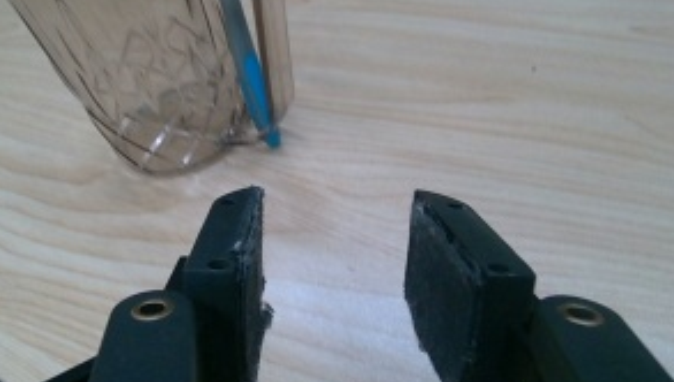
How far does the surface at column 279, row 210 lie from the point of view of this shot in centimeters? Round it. About 21 cm.
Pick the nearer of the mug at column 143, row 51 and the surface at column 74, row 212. The mug at column 143, row 51, I think.
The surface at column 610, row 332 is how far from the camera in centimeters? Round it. The depth is 7 cm.
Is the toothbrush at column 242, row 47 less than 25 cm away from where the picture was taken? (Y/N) Y
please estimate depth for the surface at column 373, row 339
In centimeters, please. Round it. Its depth is about 16 cm.
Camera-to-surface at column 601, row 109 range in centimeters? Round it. 22 cm or so.
